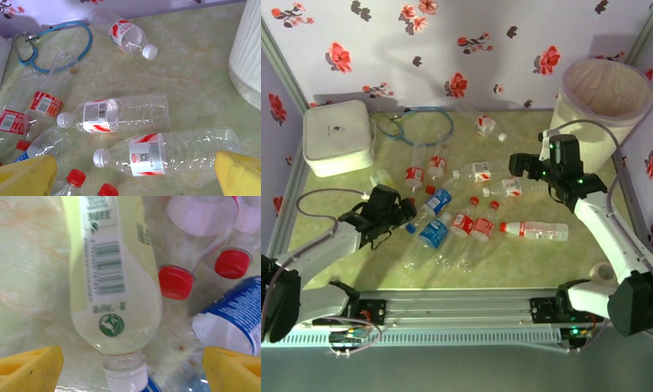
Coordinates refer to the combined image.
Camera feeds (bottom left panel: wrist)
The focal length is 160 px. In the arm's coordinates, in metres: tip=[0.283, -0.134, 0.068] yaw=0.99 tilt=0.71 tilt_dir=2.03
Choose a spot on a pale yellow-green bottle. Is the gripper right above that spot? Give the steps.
Pale yellow-green bottle: at (116, 277)
Going straight down, the gripper lands at: (132, 344)
Gap right in the image: about -0.014 m
Gap up in the image: about 0.038 m
Image right, in the arm's axes = (cos(yaw), sin(yaw)) = (cos(0.99), sin(0.99)) = (0.549, 0.836)
Image up, in the arm's axes = (-sin(yaw), cos(yaw)) = (-0.836, 0.549)
Move = gap right * image right + gap up * image up = -0.014 * (0.549, 0.836) + 0.038 * (-0.836, 0.549) = (-0.039, 0.009) m
Target = tip + move = (0.283, -0.134) + (-0.039, 0.009) = (0.244, -0.125) m
Distance to move = sqrt((-0.039)^2 + 0.009^2) = 0.040 m
Lined up (within 0.02 m)? 0.040 >= 0.02, so no
